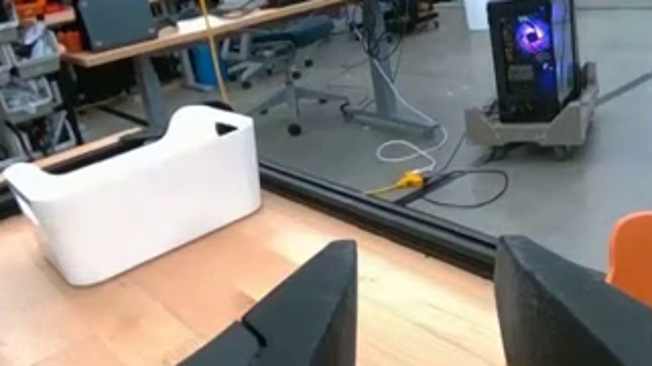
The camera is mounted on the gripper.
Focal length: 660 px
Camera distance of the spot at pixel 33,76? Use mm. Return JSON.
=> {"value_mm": 2641}
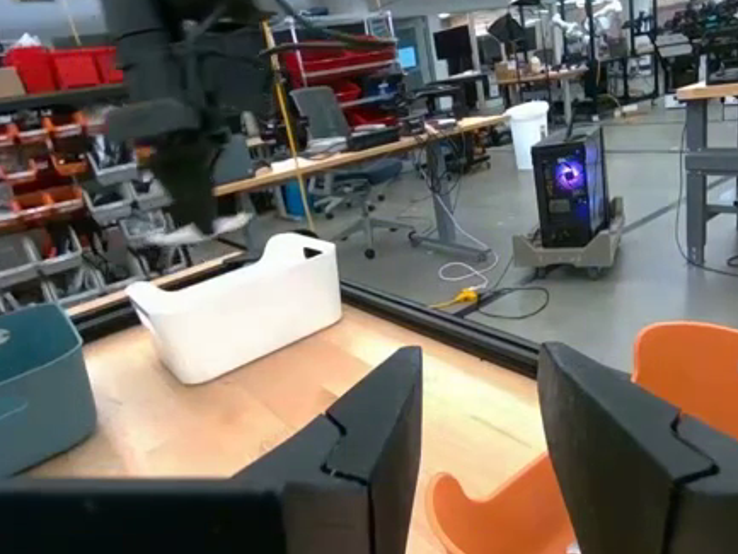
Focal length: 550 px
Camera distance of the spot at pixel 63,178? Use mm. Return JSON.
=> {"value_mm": 2665}
